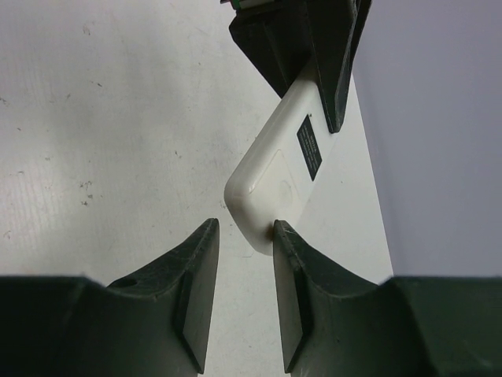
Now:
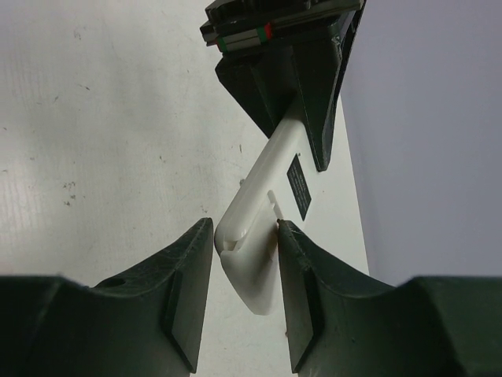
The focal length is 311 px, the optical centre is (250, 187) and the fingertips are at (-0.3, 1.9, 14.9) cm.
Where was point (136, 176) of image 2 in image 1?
[152, 173]
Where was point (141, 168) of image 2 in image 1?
[157, 165]
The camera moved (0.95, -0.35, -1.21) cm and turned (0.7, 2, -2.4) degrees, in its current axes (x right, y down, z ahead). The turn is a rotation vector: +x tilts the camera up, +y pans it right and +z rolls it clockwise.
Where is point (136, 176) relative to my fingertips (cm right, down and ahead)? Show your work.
Match in image 1: (152, 173)
Lens distortion: small
With the camera's turn undone = (152, 173) rotated by (-0.7, -2, 2.4) degrees = (141, 172)
Disparity in x = 141 - 136 = 5 px, too small to triangulate
Depth ≈ 32.3 cm
Right of the camera = (x - centre x) * depth / focal length = (136 - 250) * 32.3 / 311 = -11.8 cm
Down from the camera = (y - centre y) * depth / focal length = (176 - 187) * 32.3 / 311 = -1.1 cm
Offset = (right, down, depth) - fingertips = (-11.8, -1.1, 32.3) - (-0.3, 1.9, 14.9) = (-11.5, -3.0, 17.4) cm
If I closed now, would that point be between the fingertips? no
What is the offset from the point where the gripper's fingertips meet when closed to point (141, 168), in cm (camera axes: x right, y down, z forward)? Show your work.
Match in image 1: (157, 165)
Lens distortion: small
With the camera's turn undone = (157, 165) rotated by (-0.7, -2, 2.4) degrees = (146, 164)
Disparity in x = 146 - 141 = 5 px, too small to triangulate
Depth ≈ 32.8 cm
Right of the camera = (x - centre x) * depth / focal length = (141 - 250) * 32.8 / 311 = -11.5 cm
Down from the camera = (y - centre y) * depth / focal length = (168 - 187) * 32.8 / 311 = -2.0 cm
Offset = (right, down, depth) - fingertips = (-11.5, -2.0, 32.8) - (-0.3, 1.9, 14.9) = (-11.2, -3.9, 17.9) cm
If I closed now, would that point be between the fingertips? no
